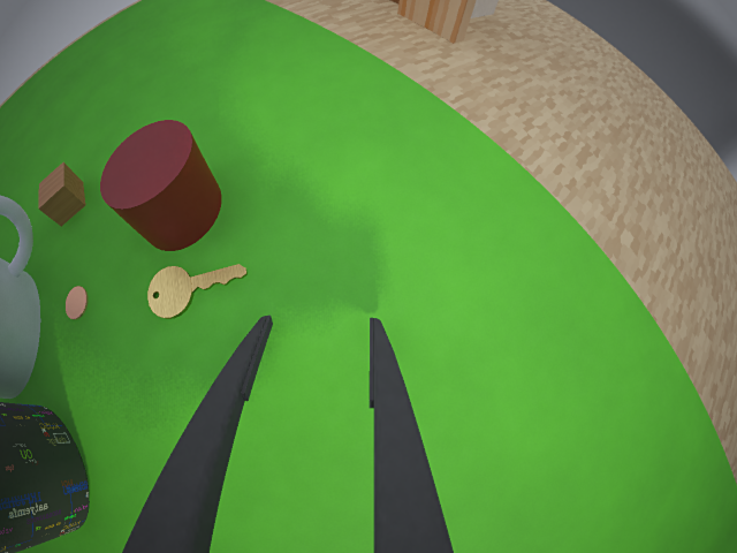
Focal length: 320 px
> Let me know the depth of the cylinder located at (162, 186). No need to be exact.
4 inches
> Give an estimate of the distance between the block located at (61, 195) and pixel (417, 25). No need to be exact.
97 inches
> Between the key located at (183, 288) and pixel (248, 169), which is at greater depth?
Pixel (248, 169)
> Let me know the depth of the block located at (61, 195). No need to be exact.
5 inches
